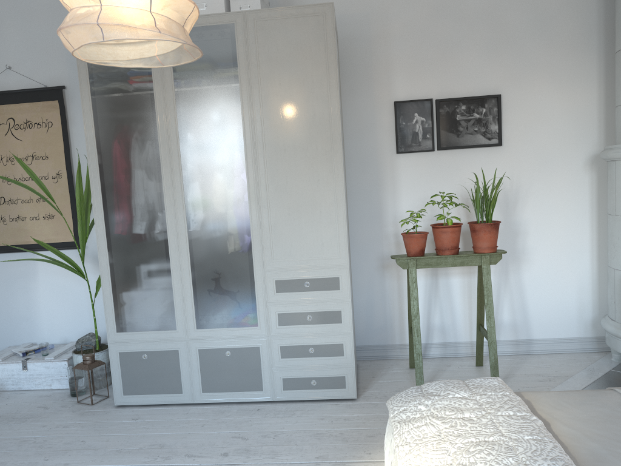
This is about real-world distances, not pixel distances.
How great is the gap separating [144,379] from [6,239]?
1.64 meters

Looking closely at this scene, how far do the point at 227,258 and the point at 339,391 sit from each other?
9.32 feet

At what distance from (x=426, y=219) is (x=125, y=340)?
81.3 inches

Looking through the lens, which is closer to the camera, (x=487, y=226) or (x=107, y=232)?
(x=487, y=226)

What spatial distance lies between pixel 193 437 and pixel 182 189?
1.32 metres

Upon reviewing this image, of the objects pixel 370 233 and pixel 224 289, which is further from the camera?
pixel 224 289

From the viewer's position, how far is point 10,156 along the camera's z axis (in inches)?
150

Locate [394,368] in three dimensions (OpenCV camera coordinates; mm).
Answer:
(553, 823, 3540)

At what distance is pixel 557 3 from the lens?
3413mm

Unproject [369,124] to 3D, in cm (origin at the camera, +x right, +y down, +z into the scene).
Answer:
(39, -79, 360)

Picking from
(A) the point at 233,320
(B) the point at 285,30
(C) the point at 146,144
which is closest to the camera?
(B) the point at 285,30

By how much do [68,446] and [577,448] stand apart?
7.89 ft

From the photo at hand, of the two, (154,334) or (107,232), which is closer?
(154,334)

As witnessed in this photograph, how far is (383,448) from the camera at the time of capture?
2.50 m

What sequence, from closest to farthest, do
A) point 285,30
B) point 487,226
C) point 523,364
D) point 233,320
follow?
1. point 285,30
2. point 487,226
3. point 523,364
4. point 233,320

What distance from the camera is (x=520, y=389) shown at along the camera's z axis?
3.06 metres

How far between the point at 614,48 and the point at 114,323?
3523 millimetres

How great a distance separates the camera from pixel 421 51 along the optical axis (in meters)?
3.52

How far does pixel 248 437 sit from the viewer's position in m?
2.70

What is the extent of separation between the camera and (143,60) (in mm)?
1470

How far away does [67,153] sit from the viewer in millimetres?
3765

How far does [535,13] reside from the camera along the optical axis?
3.43 m

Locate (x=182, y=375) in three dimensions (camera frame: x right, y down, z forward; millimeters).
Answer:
(-743, 773, 3128)
